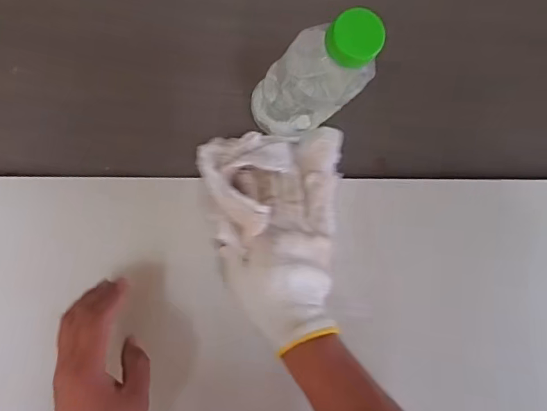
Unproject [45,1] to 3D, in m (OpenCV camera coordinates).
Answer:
(-0.308, -0.276, 0.579)

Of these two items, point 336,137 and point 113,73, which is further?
point 113,73

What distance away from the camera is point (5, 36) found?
55.7 centimetres

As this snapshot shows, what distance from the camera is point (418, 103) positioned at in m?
0.616

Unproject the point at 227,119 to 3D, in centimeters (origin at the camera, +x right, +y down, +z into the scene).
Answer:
(-5.8, -10.7, 55.6)

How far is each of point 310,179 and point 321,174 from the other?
1.5cm

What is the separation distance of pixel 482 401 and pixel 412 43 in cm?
91.4

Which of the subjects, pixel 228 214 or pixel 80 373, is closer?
pixel 80 373

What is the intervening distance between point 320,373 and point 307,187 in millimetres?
185

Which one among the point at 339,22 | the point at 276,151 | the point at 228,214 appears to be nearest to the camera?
the point at 339,22

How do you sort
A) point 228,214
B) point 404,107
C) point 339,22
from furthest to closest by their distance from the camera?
point 404,107 > point 228,214 > point 339,22

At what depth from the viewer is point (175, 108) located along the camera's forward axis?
21.99 inches

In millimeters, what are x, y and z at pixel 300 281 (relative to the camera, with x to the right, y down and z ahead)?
(24, 71, 446)

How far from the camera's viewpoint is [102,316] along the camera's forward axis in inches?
14.89

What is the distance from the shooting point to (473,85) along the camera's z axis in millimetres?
581

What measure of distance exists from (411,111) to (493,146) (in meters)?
0.107

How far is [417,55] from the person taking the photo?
61.6 cm

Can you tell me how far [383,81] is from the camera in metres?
0.645

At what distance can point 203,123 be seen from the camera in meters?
0.555

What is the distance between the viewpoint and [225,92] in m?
0.561

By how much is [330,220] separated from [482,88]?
260mm

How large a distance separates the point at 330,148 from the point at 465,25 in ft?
0.824
